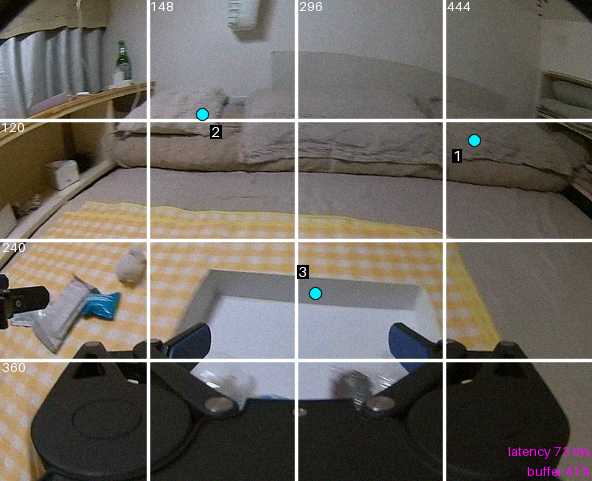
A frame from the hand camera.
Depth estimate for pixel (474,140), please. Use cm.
80.9
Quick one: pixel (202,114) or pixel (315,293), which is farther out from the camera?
pixel (202,114)
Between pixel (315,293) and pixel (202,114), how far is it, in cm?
79.4
